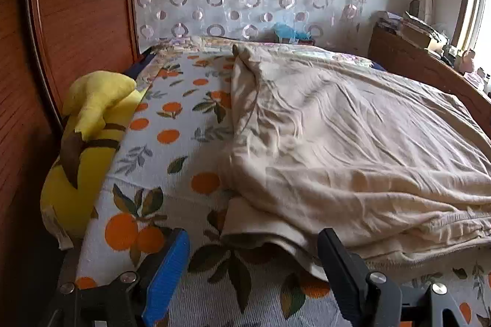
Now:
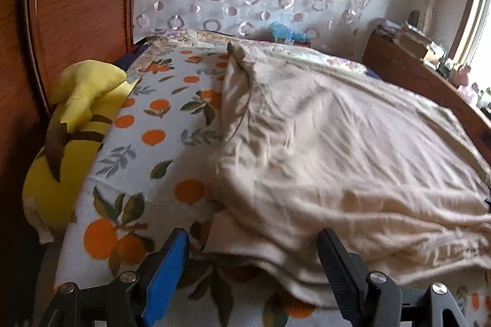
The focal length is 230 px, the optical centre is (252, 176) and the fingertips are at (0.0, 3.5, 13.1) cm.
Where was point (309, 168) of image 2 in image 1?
[318, 154]
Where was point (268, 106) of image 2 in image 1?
[275, 100]
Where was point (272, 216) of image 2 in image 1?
[284, 197]
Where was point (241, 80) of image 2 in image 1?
[248, 79]
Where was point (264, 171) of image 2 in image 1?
[275, 160]
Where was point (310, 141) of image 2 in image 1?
[318, 130]
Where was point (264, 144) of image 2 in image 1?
[274, 135]
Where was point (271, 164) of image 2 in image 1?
[281, 153]
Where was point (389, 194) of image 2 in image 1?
[397, 174]
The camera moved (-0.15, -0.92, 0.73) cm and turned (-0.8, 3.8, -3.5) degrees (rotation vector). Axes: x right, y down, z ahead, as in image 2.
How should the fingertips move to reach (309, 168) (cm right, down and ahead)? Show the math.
Match in image 1: (318, 154)
Lens distortion: small
With the camera's turn undone = (318, 154) rotated by (0.8, -3.8, 3.5) degrees = (303, 155)
Disparity in y = 155 - 168 = -13 px
Pixels from centre = 155 - 176 = -21 px
Depth = (focal length · move down - pixels from centre · move ahead) / disparity = (230 · (-0.92) - (-21) · 0.73) / (-13) = (-211.6 - (-15.33)) / (-13) = -196.27 / (-13) = 15.1 cm
Right of the camera = (x - centre x) · depth / focal length = (309 - 252) · 15.1 / 230 = 3.7 cm
Down from the camera = (y - centre y) · depth / focal length = (168 - 176) · 15.1 / 230 = -0.5 cm
From the fingertips = (right, down, depth) - fingertips = (3.7, -0.5, 15.1) - (0.0, 3.5, 13.1) = (3.7, -4.0, 2.0) cm
If I closed now, would that point be between the fingertips? no
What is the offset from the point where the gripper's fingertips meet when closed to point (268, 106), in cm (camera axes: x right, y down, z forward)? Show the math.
Match in image 1: (275, 100)
Lens distortion: small
With the camera's turn undone = (275, 100) rotated by (0.8, -3.8, 3.5) degrees = (264, 98)
Disparity in y = 98 - 106 = -8 px, too small to triangulate
Depth ≈ 19.5 cm
Right of the camera ≈ 1.4 cm
Down from the camera ≈ -6.1 cm
From the fingertips = (right, down, depth) - fingertips = (1.4, -6.1, 19.5) - (0.0, 3.5, 13.1) = (1.4, -9.6, 6.4) cm
If I closed now, would that point be between the fingertips? no
